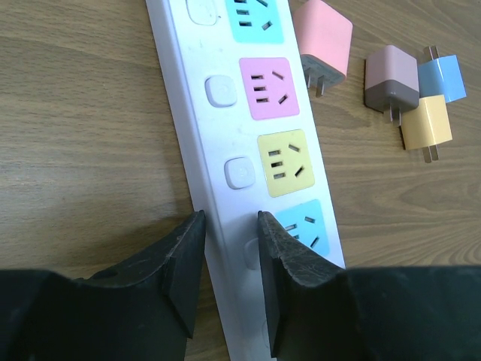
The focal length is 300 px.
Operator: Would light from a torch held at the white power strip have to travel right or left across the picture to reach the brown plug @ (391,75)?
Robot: Right
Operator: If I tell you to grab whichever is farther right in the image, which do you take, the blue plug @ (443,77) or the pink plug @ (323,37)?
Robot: The blue plug
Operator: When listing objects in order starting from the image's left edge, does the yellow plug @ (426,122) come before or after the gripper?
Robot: After
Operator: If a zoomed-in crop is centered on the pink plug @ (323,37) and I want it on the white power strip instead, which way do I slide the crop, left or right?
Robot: Left
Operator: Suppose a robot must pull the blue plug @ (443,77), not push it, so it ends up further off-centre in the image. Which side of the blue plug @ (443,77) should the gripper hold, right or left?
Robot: Right
